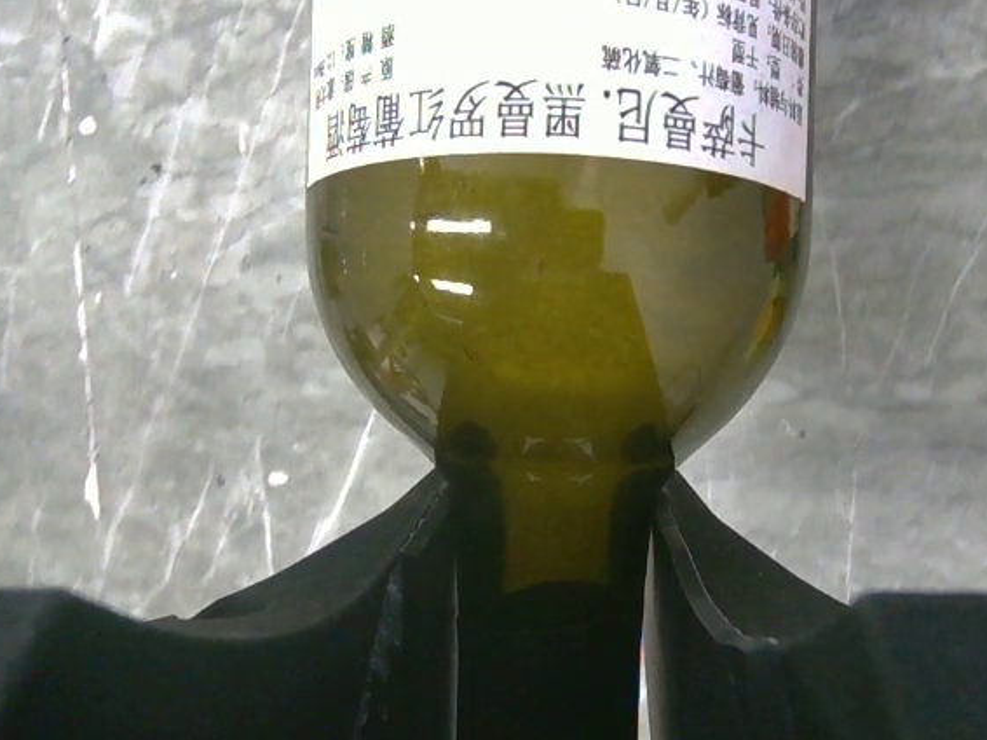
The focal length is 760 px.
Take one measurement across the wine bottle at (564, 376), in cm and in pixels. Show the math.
True size ≈ 5.5 cm
Edges: (353, 376), (762, 376)
Size in pixels = 762 - 353 = 409 px
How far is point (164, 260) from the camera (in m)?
0.271
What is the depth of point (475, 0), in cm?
8.1
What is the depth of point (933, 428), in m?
0.218
